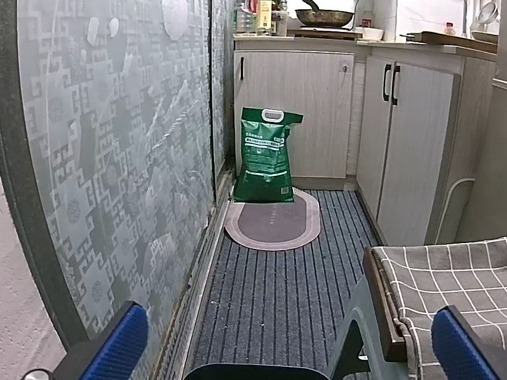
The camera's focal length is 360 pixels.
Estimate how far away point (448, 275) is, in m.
0.42
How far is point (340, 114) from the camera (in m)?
1.60
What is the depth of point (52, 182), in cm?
31.2
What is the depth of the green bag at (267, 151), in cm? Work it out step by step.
Physical span: about 42.5 cm
Edge pixels: (263, 202), (272, 109)
Apparent span = sqrt((272 - 263)^2 + (202 - 109)^2) = 93 px
Depth = focal length * physical span / apparent span = 360 * 42.5 / 93 = 164.5 cm
